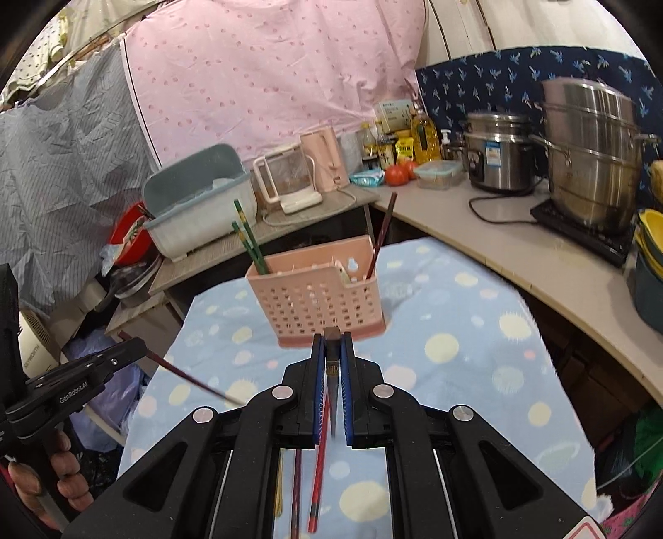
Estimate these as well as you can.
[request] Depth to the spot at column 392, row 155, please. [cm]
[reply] 104.5
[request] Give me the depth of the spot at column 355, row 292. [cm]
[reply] 37.1
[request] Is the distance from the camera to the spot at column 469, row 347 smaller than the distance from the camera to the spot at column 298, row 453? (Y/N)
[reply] N
